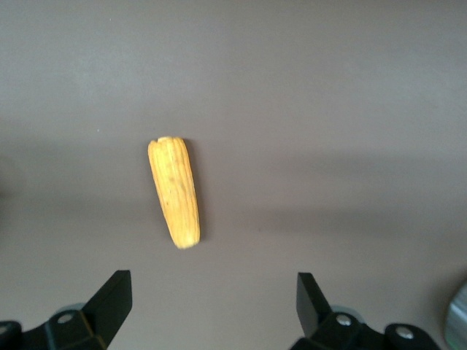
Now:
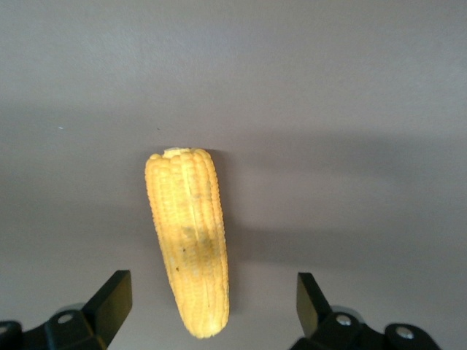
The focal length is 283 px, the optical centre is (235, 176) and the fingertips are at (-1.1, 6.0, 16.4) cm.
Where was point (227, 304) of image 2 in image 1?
[197, 227]
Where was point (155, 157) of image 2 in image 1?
[153, 142]
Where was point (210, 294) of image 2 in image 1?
[186, 218]
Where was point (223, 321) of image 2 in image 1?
[196, 236]
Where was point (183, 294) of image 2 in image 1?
[171, 219]
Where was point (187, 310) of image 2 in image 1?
[173, 229]
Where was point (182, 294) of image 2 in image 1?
[170, 219]
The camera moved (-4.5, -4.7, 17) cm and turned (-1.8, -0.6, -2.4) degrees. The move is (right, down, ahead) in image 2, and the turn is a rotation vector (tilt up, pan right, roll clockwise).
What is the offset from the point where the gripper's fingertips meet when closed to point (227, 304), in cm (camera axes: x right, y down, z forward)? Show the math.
Match in image 1: (197, 227)
Lens distortion: small
Corrected for the turn = (197, 227) rotated by (1.8, 0.6, 2.4) degrees = (198, 216)
Parallax in y = 216 - 304 = -88 px
Pixels from centre = 216 - 176 = 40 px
Depth = (focal length × move down - pixels from centre × move ahead) / parallax = (283 × (-4.7) - 40 × 17) / (-88) = (-1330.1 - 680) / (-88) = -2010.1 / (-88) = 22.8 cm
Right of the camera = (x - centre x) × depth / focal length = (227 - 235) × 22.8 / 283 = -0.6 cm
Down from the camera = (y - centre y) × depth / focal length = (304 - 176) × 22.8 / 283 = 10.3 cm
From the fingertips = (right, down, depth) - fingertips = (-0.6, 10.3, 22.8) - (-1.1, 6.0, 16.4) = (0.5, 4.3, 6.4) cm
Would closing now pinch that exact spot? no
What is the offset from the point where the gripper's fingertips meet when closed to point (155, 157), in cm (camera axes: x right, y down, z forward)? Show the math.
Match in image 1: (153, 142)
Lens distortion: small
Corrected for the turn = (153, 142) rotated by (1.8, 0.6, 2.4) degrees = (158, 130)
Parallax in y = 130 - 157 = -27 px
Pixels from centre = 130 - 176 = -46 px
Depth = (focal length × move down - pixels from centre × move ahead) / parallax = (283 × (-4.7) - (-46) × 17) / (-27) = (-1330.1 - (-782)) / (-27) = -548.1 / (-27) = 20.3 cm
Right of the camera = (x - centre x) × depth / focal length = (155 - 235) × 20.3 / 283 = -5.7 cm
Down from the camera = (y - centre y) × depth / focal length = (157 - 176) × 20.3 / 283 = -1.4 cm
From the fingertips = (right, down, depth) - fingertips = (-5.7, -1.4, 20.3) - (-1.1, 6.0, 16.4) = (-4.6, -7.4, 3.9) cm
Would closing now pinch that exact spot? no
